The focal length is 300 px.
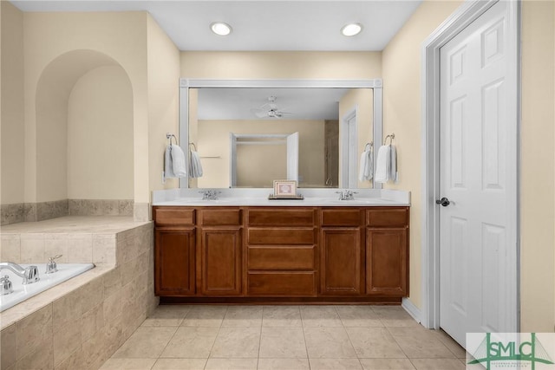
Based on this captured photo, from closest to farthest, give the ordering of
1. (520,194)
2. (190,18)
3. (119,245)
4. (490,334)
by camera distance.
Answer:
(520,194)
(490,334)
(119,245)
(190,18)

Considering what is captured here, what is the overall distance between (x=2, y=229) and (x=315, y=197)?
8.23 feet

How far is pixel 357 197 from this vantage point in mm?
3020

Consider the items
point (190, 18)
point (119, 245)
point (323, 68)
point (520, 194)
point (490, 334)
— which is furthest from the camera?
point (323, 68)

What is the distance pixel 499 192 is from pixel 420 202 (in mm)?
702

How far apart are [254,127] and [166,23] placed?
117 cm

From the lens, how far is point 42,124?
246cm

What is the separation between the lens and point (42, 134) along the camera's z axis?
97.0 inches

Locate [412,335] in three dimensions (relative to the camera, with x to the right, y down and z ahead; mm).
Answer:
(933, 1044, 2080)

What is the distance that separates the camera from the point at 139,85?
2.35m

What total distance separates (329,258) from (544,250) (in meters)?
1.47

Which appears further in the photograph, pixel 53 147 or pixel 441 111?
pixel 53 147

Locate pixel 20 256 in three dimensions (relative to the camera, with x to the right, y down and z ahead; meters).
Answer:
(-1.61, 0.44, 1.88)

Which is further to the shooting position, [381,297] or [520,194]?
[381,297]

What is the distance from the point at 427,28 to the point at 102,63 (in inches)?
105

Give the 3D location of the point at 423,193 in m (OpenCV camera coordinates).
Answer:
(1.06, 0.06, 2.19)

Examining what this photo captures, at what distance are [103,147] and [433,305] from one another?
3.04 meters

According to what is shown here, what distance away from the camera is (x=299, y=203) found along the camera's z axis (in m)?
2.51

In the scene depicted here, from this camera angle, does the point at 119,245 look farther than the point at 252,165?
No

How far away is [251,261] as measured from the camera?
2492 millimetres

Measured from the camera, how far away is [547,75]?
1.22 metres

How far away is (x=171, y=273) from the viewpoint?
2.48 metres

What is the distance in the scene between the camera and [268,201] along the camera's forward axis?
256 centimetres
